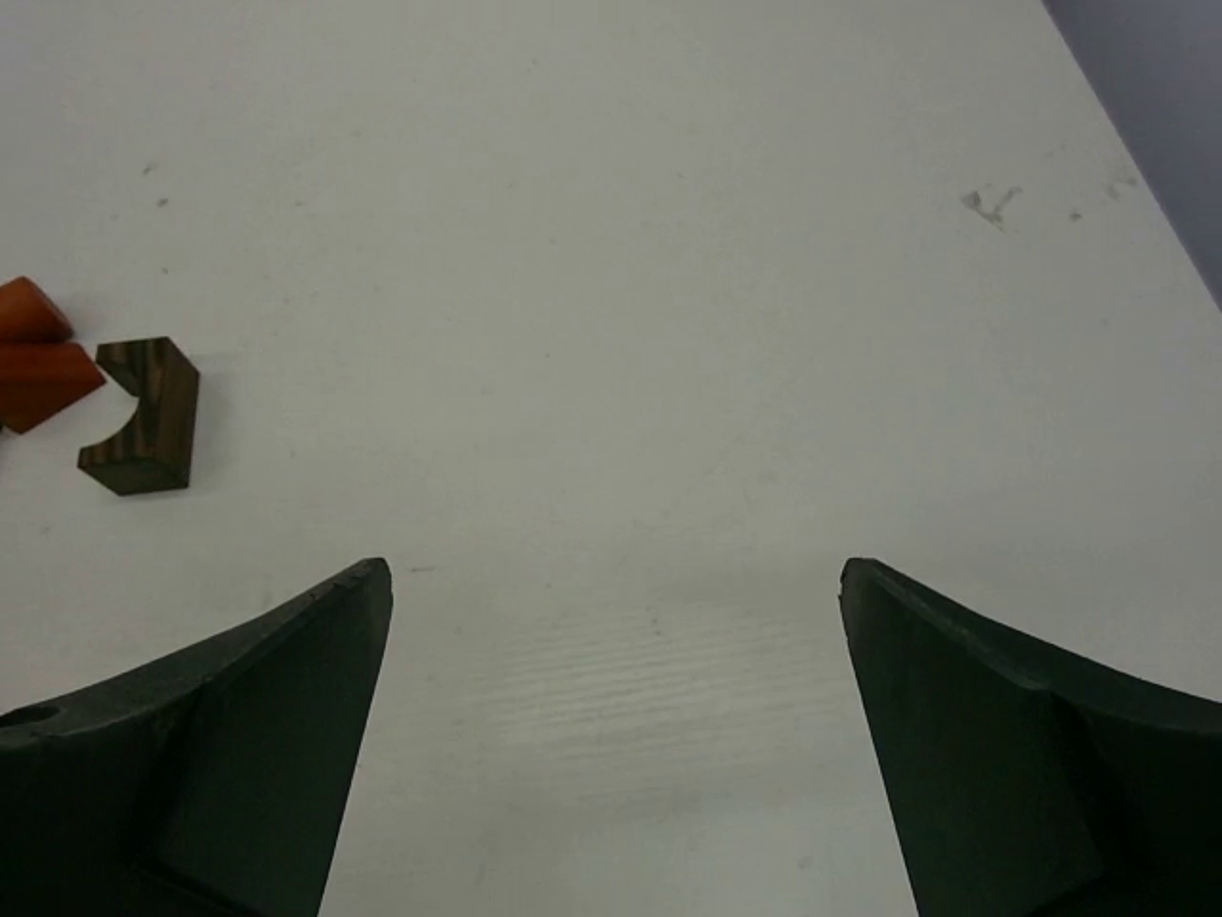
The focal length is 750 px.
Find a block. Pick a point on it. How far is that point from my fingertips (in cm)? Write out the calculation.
Where the fingertips would meet: pixel (619, 560), depth ≈ 14.9 cm
Block: pixel (44, 377), depth ≈ 31.8 cm
Ahead = object depth - fingertip depth = 31.8 - 14.9 = 16.9 cm
Right of the fingertips ≈ -24.8 cm
Down from the fingertips ≈ -5.8 cm
Straight-line distance = √(ahead² + right² + down²) = √(16.9² + (-24.8)² + (-5.8)²) = 30.6 cm
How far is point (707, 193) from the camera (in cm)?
39.3
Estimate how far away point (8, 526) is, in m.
0.304
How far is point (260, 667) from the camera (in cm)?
9.6
